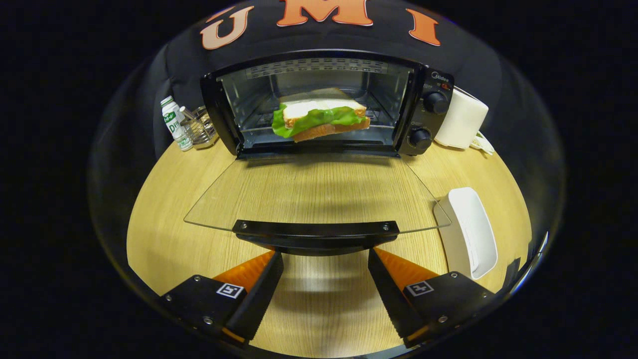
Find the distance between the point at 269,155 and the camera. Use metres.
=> 0.237
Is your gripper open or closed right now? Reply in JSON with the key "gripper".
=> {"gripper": "open"}
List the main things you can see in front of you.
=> Toaster oven, sandwich, white bottle, white containers, wooden table
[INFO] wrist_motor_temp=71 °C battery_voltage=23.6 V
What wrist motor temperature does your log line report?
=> 71 °C
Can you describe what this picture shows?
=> A fisheye view from your gripper shows a sandwich with lettuce in an open black toaster oven on a light wood-grain table, with a few other items around it.
